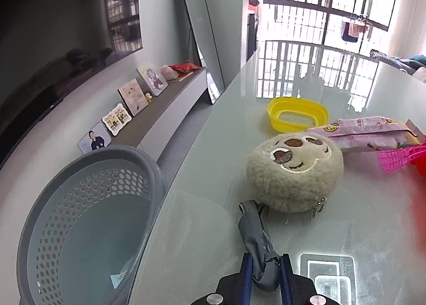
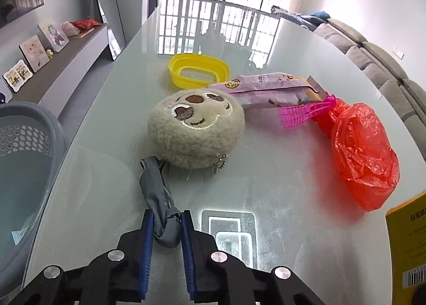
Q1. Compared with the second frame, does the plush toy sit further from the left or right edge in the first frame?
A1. left

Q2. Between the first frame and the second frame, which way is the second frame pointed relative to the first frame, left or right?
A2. right

